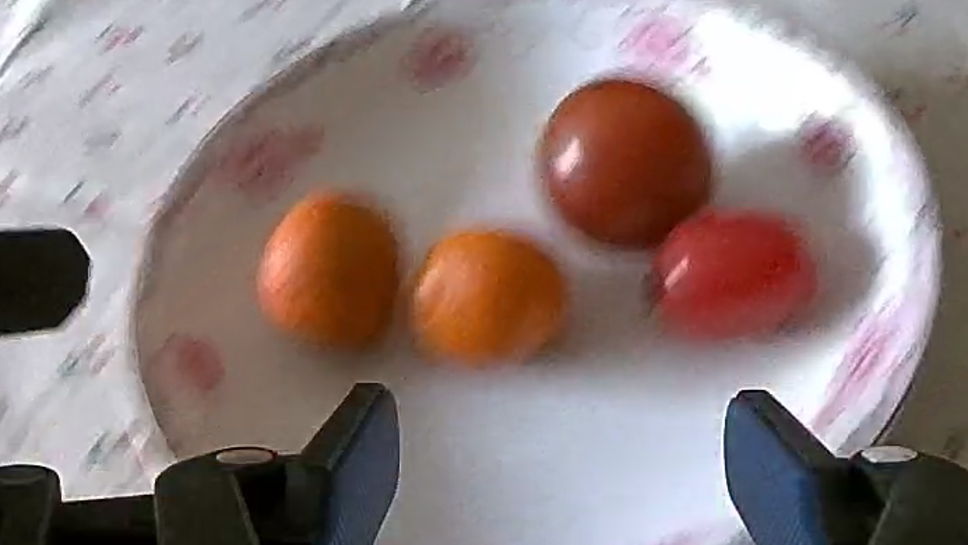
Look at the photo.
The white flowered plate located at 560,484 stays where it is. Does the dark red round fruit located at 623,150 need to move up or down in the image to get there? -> down
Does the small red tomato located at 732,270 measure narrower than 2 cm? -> no
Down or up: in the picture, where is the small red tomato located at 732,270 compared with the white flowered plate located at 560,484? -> up
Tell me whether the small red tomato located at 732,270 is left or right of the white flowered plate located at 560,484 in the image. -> right
